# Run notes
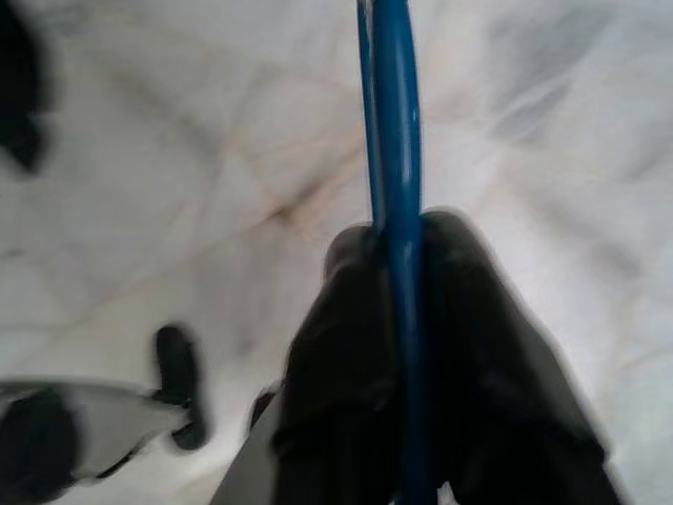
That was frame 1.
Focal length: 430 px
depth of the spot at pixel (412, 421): 6.6 centimetres
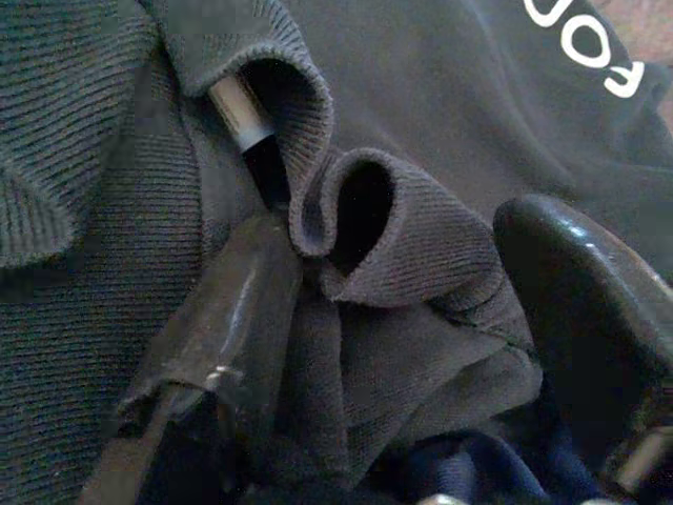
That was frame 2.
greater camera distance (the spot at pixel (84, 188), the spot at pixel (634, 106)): The spot at pixel (634, 106)
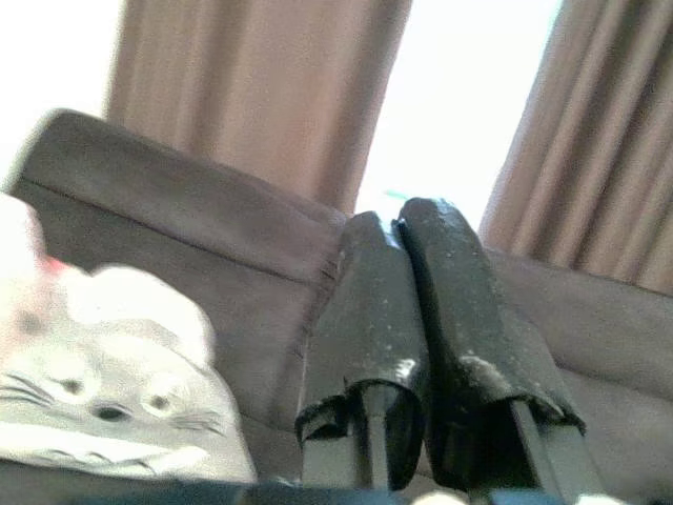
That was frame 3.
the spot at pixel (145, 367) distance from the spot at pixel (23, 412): 17.3 centimetres
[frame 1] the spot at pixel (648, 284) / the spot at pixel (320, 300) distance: 78.4 centimetres
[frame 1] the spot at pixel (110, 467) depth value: 41.8 centimetres
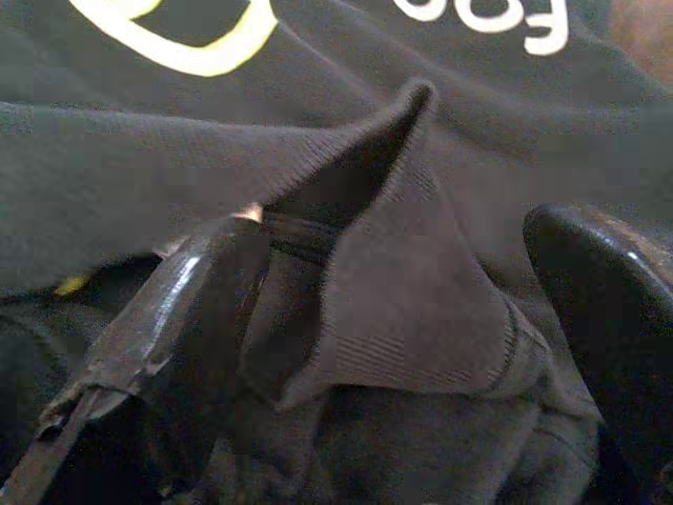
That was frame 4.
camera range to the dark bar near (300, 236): 10.9 centimetres
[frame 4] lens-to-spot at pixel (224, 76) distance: 12.8 centimetres
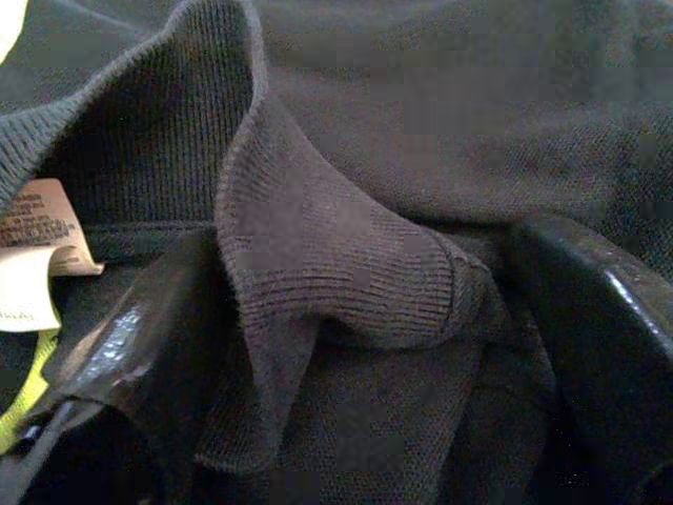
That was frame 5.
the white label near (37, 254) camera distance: 8.6 centimetres
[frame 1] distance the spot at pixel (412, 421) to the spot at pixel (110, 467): 46.3 centimetres
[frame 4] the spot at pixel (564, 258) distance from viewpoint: 8.6 centimetres
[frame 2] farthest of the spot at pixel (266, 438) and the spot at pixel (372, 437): The spot at pixel (372, 437)
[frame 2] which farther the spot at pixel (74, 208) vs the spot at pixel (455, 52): The spot at pixel (455, 52)
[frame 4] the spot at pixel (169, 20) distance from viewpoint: 13.1 centimetres
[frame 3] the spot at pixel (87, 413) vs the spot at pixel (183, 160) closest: The spot at pixel (87, 413)
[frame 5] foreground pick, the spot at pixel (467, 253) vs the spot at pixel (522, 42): The spot at pixel (467, 253)
